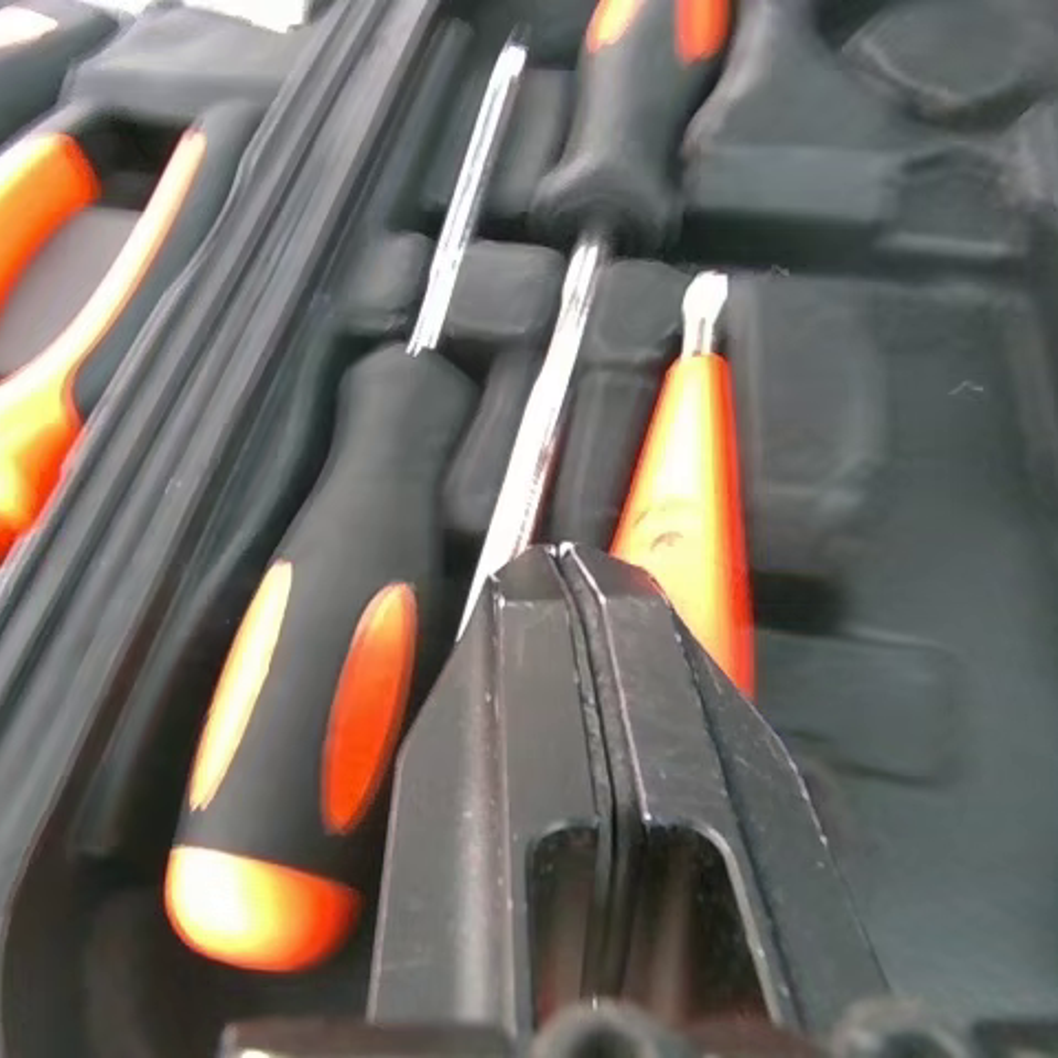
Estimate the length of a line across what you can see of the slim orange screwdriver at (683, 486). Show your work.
Real size: about 1.4 cm
Endpoints: (629, 491), (741, 482)
Size in the image = sqrt((741 - 629)^2 + (491 - 482)^2) = 112 px
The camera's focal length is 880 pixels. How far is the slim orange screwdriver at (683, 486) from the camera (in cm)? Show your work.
Distance from the camera = focal length * real size / size in the image = 880 * 1.4 / 112 = 11.0 cm
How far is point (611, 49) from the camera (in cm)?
16.7
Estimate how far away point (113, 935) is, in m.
0.094
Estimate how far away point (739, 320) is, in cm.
12.9
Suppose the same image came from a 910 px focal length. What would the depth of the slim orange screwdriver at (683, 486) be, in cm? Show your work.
Distance from the camera = focal length * real size / size in the image = 910 * 1.4 / 112 = 11.4 cm
